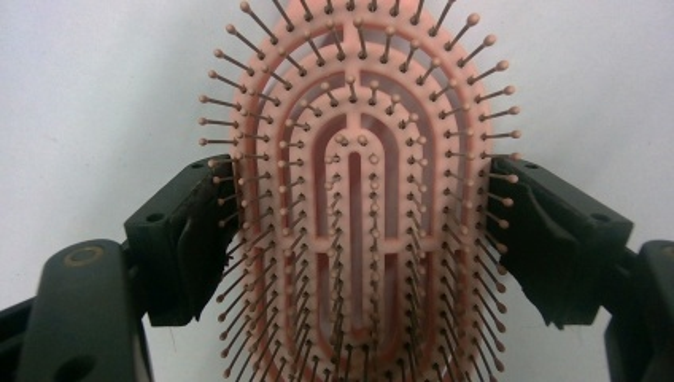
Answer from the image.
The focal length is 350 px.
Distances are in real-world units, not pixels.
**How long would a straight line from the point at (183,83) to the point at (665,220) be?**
15 cm.

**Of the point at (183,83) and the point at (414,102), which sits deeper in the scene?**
The point at (183,83).

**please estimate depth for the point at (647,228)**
10 cm.

